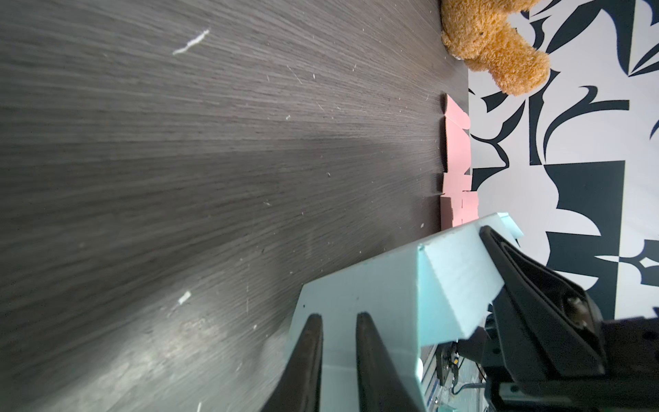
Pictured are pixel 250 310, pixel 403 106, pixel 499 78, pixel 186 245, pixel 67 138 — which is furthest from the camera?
pixel 499 78

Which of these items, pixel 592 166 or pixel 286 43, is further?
pixel 592 166

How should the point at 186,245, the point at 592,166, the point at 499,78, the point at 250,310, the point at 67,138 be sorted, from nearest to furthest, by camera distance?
the point at 67,138 < the point at 186,245 < the point at 250,310 < the point at 499,78 < the point at 592,166

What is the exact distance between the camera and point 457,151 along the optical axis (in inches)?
19.24

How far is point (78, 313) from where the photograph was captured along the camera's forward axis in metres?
0.085

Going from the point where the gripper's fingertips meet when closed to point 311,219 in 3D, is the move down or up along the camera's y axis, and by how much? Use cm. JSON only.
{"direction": "up", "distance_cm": 3.5}

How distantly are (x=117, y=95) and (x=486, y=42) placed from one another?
49.9cm

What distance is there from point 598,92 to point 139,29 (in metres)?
0.798

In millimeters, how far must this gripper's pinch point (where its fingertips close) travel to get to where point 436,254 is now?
56

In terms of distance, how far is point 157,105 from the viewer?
102 millimetres

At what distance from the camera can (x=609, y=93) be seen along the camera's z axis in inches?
19.73

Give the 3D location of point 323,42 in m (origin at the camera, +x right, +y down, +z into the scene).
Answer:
(-0.011, -0.114, 0.183)

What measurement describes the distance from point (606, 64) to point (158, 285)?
83.0cm

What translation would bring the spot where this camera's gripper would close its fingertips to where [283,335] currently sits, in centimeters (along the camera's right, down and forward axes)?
(-3.6, 3.8, 6.3)

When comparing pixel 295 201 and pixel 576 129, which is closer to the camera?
pixel 295 201

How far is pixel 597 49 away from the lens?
50.3 centimetres

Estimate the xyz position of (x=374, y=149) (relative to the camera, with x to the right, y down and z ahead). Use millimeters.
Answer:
(38, -46, 244)

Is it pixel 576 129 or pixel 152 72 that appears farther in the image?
pixel 576 129

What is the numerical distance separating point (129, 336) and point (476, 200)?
26.96 inches

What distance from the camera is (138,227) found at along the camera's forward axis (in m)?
0.098

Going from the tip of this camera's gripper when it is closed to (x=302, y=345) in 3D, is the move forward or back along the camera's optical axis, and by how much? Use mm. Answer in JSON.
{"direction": "back", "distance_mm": 20}

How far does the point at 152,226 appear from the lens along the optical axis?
10.2 centimetres

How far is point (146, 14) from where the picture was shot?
0.323ft

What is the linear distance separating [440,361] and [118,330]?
1.561 ft

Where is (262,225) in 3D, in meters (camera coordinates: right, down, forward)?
(-0.047, 0.017, 0.143)

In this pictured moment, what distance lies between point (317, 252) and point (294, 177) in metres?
0.059

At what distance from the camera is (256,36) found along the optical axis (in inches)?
5.45
